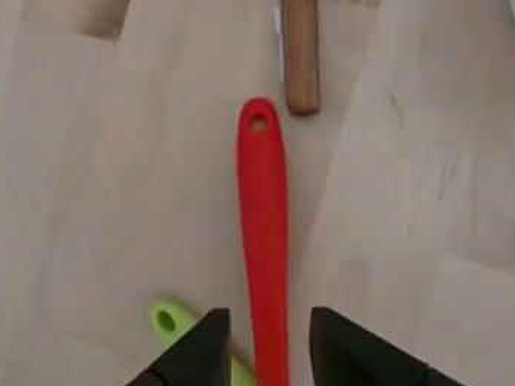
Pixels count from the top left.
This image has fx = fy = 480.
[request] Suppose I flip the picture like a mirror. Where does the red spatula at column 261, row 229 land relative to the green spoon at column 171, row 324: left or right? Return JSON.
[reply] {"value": "left"}
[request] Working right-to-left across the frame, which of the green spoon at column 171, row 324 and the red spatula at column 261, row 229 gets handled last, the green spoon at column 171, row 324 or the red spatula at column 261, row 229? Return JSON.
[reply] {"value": "the green spoon"}
